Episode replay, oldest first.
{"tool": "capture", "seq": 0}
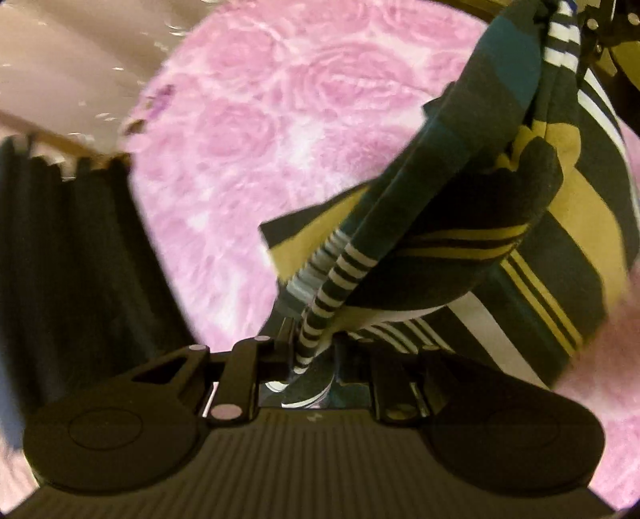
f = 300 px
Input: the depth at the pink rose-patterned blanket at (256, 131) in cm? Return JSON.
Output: {"estimate_cm": 30.3}
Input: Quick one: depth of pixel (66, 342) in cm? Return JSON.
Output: {"estimate_cm": 20.1}
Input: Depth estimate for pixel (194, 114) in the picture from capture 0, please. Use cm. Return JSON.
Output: {"estimate_cm": 34.3}
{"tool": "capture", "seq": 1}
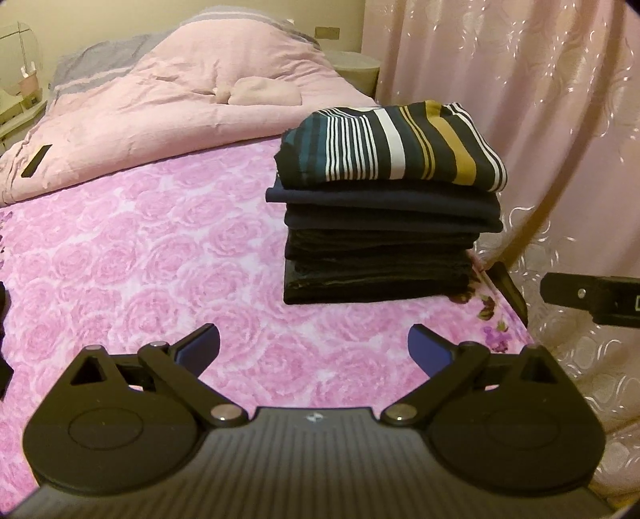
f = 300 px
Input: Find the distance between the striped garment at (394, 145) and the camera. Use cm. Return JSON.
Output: {"estimate_cm": 36.1}
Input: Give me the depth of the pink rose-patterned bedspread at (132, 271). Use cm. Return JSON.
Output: {"estimate_cm": 55.9}
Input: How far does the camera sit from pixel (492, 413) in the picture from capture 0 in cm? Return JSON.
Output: {"estimate_cm": 5.4}
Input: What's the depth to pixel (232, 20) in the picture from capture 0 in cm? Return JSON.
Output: {"estimate_cm": 34.9}
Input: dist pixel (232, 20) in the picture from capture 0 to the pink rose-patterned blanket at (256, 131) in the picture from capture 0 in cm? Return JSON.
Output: {"estimate_cm": 25.2}
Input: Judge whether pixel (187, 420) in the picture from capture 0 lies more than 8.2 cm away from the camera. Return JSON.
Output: {"estimate": false}
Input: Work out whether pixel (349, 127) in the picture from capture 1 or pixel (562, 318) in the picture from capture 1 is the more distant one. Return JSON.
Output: {"estimate": "pixel (562, 318) in the picture from capture 1"}
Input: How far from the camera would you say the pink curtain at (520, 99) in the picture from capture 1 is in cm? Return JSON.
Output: {"estimate_cm": 72.8}
